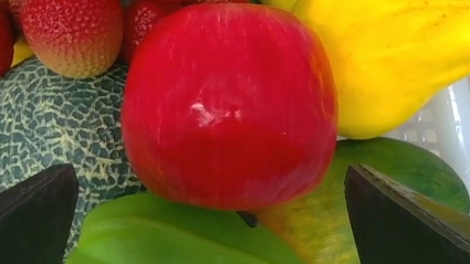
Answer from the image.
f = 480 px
How far does the camera sit from the red apple? Roughly is fine.
Answer: The camera sees the red apple at a depth of 15cm.
What would you say the width of the red apple is? Roughly is fine.
Answer: The span of the red apple from edge to edge is 7cm.
